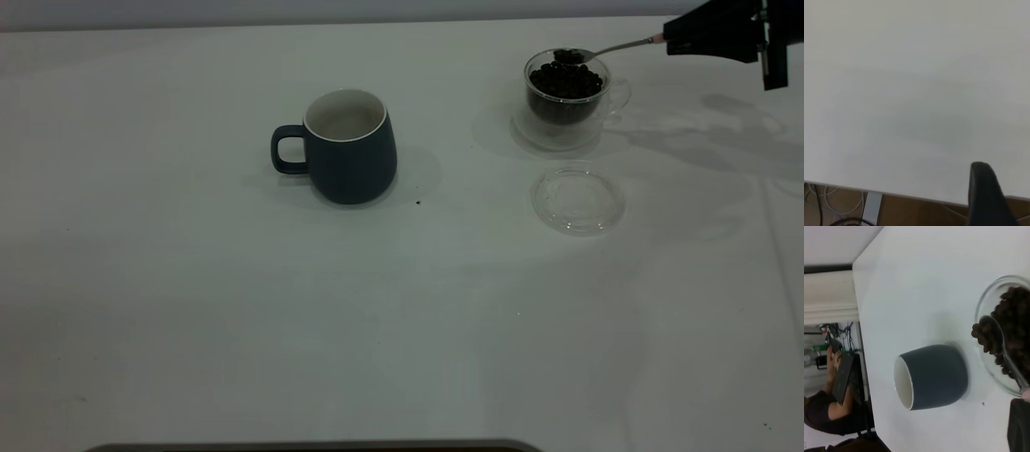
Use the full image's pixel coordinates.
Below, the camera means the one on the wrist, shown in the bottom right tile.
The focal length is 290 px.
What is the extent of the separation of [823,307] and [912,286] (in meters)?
0.531

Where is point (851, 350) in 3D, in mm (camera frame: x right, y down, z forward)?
(-349, 65, 1553)

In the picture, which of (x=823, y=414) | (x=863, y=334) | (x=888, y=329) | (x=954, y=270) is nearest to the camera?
(x=954, y=270)

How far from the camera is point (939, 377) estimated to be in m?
0.386

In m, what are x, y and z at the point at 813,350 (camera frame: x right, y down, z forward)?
(-0.945, 0.111, 2.681)

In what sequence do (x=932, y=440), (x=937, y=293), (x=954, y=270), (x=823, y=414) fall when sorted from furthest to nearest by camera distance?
(x=823, y=414) > (x=932, y=440) > (x=937, y=293) > (x=954, y=270)

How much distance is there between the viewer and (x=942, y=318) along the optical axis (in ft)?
1.477

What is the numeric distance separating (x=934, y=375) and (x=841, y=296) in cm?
69.4

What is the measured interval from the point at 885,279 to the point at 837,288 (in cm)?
37.1

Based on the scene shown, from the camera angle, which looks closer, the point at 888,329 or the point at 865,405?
the point at 888,329

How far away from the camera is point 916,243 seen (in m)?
0.490

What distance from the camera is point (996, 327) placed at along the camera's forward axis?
19.0 cm

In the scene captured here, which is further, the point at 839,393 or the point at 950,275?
the point at 839,393

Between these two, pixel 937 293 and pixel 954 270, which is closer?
pixel 954 270

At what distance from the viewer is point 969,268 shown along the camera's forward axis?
1.190 feet

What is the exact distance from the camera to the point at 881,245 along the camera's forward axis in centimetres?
65.2

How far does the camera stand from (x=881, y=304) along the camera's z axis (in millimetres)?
726

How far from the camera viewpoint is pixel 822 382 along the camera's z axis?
2859 mm

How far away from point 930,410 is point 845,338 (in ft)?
4.089

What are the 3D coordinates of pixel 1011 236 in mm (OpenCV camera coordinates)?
(96, -104, 290)

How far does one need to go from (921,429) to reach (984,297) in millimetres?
446

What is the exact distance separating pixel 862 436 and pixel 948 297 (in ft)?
6.321

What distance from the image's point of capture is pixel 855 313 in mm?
1013
